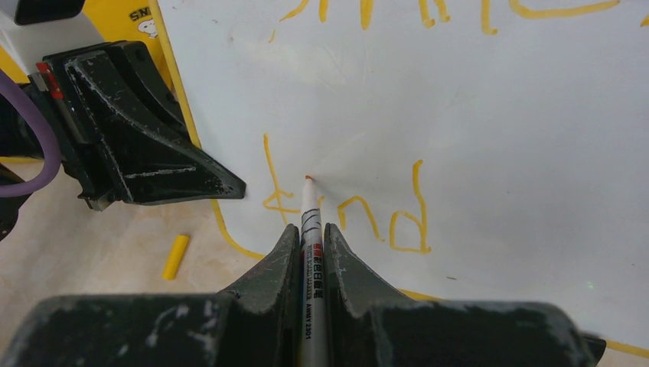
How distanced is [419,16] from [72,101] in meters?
0.192

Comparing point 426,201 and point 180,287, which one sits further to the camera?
point 180,287

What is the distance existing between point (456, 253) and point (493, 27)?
12.3 cm

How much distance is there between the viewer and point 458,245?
0.191 metres

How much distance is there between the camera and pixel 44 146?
0.167 meters

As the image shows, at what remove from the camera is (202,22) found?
169mm

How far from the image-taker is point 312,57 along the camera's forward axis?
159 millimetres

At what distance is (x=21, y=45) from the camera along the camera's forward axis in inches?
6.94

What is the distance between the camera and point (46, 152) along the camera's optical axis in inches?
6.68

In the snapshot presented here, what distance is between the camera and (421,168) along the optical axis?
172 millimetres

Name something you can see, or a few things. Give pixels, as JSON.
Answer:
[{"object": "white marker", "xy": [311, 252]}]

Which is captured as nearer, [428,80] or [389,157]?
[428,80]

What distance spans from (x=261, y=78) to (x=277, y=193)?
0.250ft

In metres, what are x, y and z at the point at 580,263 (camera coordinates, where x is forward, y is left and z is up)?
(0.170, -0.133, -0.041)

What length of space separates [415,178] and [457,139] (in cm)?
3.1

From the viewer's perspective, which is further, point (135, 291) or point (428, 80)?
point (135, 291)

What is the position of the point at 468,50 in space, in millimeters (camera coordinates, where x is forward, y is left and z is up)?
(134, -59, 55)

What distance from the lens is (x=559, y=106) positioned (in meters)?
0.134
